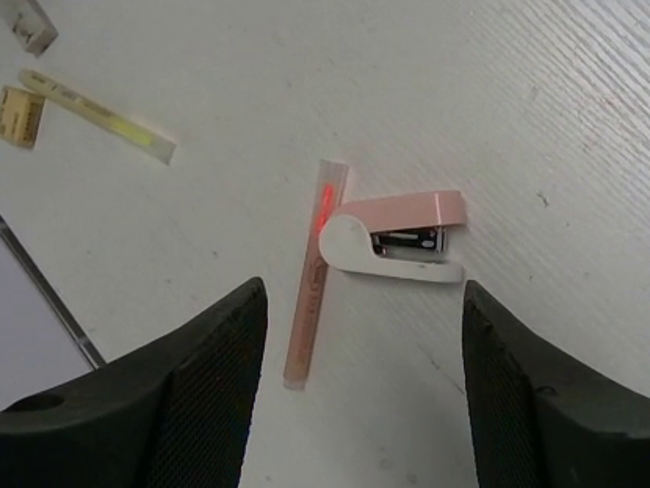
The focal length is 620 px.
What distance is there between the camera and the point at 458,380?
0.955ft

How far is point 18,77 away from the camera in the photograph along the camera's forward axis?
0.390m

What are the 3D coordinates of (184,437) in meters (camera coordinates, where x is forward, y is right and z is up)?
(0.093, -0.020, -0.028)

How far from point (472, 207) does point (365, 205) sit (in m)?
0.051

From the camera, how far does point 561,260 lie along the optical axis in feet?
0.881

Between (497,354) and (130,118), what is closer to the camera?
(497,354)

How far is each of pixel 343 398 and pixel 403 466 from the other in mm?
45

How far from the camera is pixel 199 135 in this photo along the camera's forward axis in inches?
13.71

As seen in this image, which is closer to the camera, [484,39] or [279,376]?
[484,39]

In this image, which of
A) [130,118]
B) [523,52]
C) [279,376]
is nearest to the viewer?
[523,52]

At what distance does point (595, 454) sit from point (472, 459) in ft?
0.840

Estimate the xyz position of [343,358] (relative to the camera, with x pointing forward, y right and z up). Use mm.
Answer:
(316, 10, -58)

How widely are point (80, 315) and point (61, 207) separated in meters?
0.067

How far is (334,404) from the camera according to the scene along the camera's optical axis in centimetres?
31.9

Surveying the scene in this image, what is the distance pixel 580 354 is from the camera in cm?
26.7

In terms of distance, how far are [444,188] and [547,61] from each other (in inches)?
2.95

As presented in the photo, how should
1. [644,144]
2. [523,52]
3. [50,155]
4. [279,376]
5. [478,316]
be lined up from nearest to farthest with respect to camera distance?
1. [478,316]
2. [644,144]
3. [523,52]
4. [279,376]
5. [50,155]

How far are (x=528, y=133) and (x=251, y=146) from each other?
0.146 metres

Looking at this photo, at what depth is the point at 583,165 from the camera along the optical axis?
10.36 inches

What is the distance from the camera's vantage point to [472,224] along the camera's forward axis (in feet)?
0.937

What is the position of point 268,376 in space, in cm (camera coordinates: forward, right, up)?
(33.5, -2.9, -7.0)

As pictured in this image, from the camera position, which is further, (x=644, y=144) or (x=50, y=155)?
(x=50, y=155)

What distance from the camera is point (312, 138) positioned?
1.047ft
